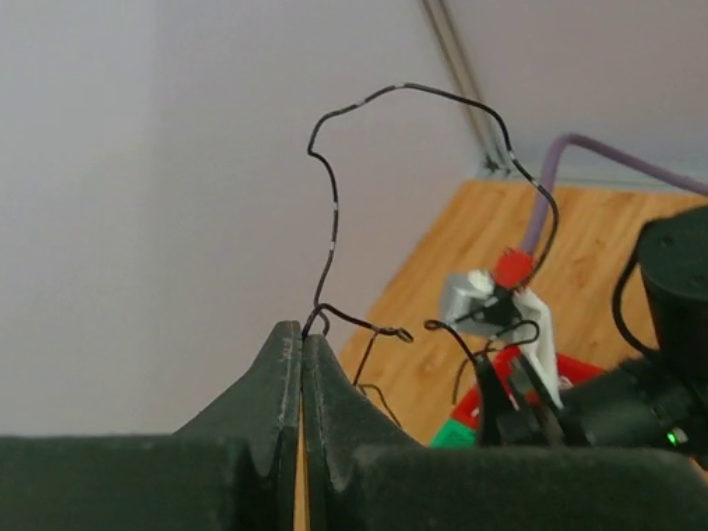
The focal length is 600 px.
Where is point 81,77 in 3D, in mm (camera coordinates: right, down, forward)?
(-274, -189, 585)

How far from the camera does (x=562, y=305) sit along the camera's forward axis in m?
0.797

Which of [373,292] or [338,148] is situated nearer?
[338,148]

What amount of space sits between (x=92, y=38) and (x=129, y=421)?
42.3cm

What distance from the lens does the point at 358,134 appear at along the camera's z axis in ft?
2.869

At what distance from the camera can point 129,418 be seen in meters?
0.685

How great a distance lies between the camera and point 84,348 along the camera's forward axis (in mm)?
634

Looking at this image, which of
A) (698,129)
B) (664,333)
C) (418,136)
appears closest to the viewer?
(664,333)

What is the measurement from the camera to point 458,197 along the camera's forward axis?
104.2 cm

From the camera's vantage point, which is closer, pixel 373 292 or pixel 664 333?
pixel 664 333

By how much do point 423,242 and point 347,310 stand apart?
0.185 meters

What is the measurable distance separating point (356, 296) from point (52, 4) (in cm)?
55.8

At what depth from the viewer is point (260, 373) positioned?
0.359 feet

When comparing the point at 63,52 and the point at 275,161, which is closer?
the point at 63,52

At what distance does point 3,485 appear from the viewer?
0.103ft

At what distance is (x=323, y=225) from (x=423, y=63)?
31.1cm

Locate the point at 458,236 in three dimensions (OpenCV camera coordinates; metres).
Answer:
(0.164, -0.045, 0.974)

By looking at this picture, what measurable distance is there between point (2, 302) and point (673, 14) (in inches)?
32.58

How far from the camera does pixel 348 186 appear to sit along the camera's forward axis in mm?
877

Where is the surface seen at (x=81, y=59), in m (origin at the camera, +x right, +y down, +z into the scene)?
(-0.273, -0.206, 0.582)

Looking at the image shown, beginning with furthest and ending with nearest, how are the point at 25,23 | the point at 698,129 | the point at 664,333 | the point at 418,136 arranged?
the point at 418,136 > the point at 698,129 > the point at 25,23 > the point at 664,333

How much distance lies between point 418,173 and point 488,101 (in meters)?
0.175

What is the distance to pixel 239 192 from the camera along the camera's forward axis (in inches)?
29.33
